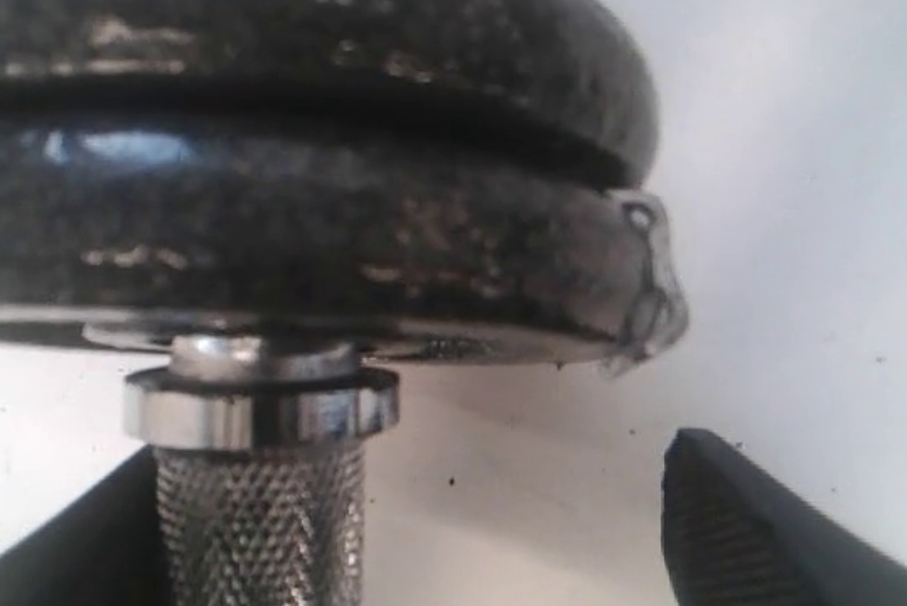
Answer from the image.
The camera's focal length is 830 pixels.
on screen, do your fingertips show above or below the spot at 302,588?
Above
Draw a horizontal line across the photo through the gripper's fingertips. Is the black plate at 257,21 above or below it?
Above
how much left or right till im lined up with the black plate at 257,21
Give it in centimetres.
Left by 1.3 centimetres
